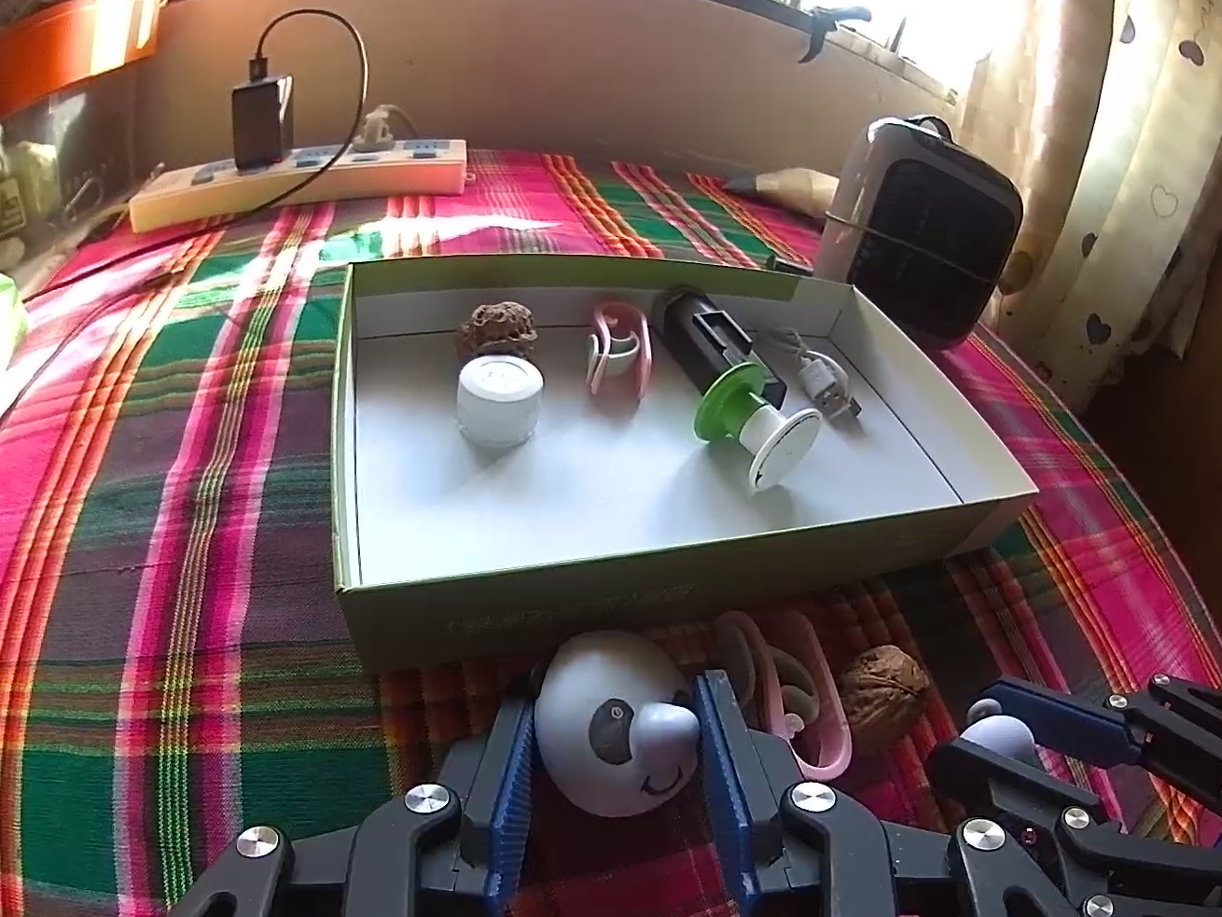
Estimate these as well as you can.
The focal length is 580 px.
Q1. Is the plaid cloth seen at <173, 688> supposed to come closer to the camera or go farther from the camera to get to the white cap seen at <499, 397>?
A1. farther

Q2. If the gripper picked up the pink clip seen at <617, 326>, would it bring it closer to the camera or farther from the camera to place it at the plaid cloth seen at <173, 688>?
A2. closer

Q3. depth check: moving the walnut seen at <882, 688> to the pink clip, does it go closer to the camera or farther from it?
A3. farther

Q4. In the image, should the plaid cloth seen at <173, 688> move up or down to reach the pink clip?
A4. up

Q5. To get to the white cap seen at <499, 397>, does the plaid cloth seen at <173, 688> need to travel up or down in the frame?
A5. up

Q6. is the white cap seen at <499, 397> less than 0.054 m across
Answer yes or no.
A6. yes

